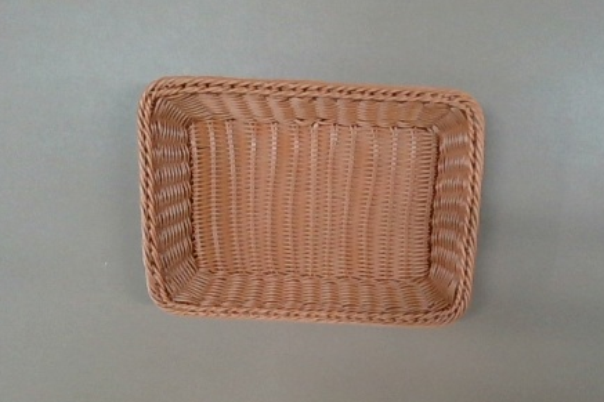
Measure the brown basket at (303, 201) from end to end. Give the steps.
Actual span ≈ 34.5 cm
Endpoints: (142, 193), (479, 209)
Apparent span = sqrt((479 - 142)^2 + (209 - 193)^2) = 337 px
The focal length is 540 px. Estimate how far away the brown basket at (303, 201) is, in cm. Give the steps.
Depth = focal length * actual span / apparent span = 540 * 34.5 / 337 = 55.3 cm
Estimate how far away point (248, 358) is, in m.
0.651
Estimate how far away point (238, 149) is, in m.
0.592
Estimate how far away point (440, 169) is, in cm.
59.4
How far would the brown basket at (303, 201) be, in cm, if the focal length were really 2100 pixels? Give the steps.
Depth = focal length * actual span / apparent span = 2100 * 34.5 / 337 = 215.0 cm
